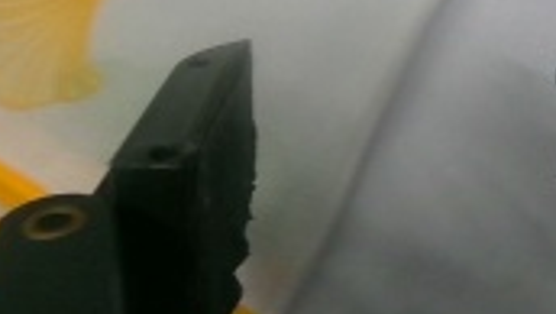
Say which is more distant from the camera: the spot at pixel 227,160 or the spot at pixel 289,283. Answer: the spot at pixel 289,283
Say which is more distant from the camera: the spot at pixel 85,283 or the spot at pixel 547,160. Answer: the spot at pixel 547,160
Say which is more distant from the camera: the spot at pixel 205,286 or the spot at pixel 263,260. Answer: the spot at pixel 263,260
Based on this photo, what's the distance between the spot at pixel 205,286 and the spot at pixel 85,283? Answer: 1.6 centimeters
